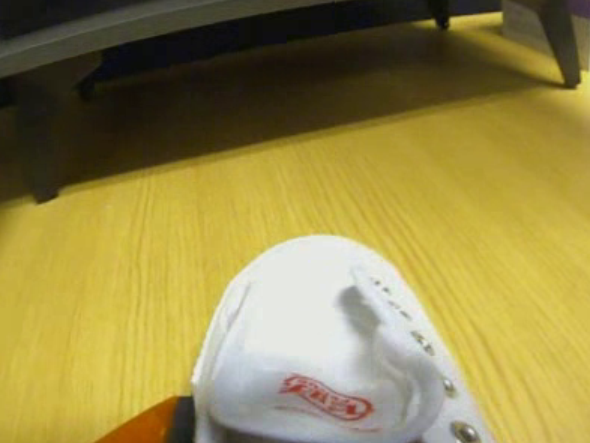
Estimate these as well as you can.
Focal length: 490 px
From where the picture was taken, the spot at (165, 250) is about 0.28 meters away.
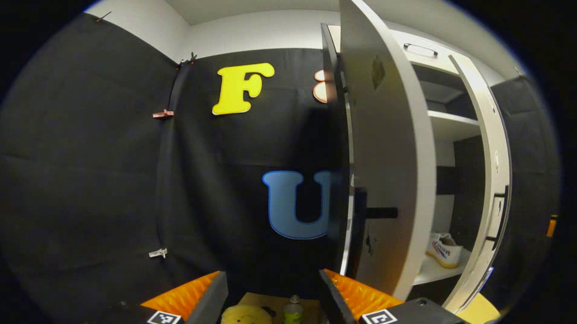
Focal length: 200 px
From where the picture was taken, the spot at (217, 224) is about 0.75 meters away.
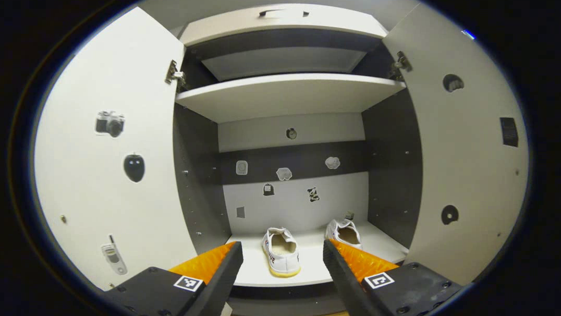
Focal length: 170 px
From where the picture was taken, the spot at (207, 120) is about 0.44 meters away.
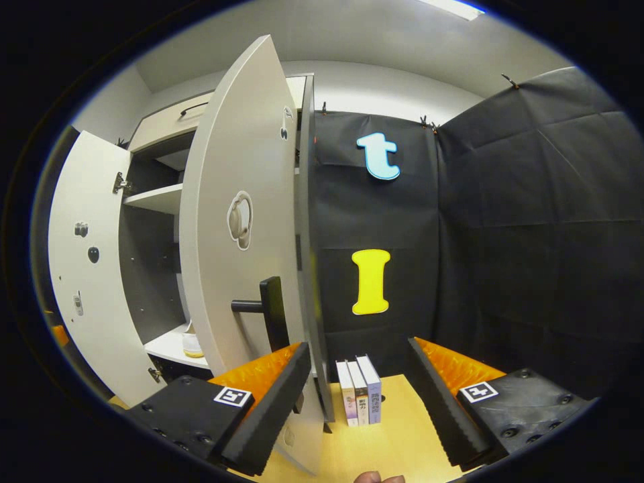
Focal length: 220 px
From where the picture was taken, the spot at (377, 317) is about 0.89 meters away.
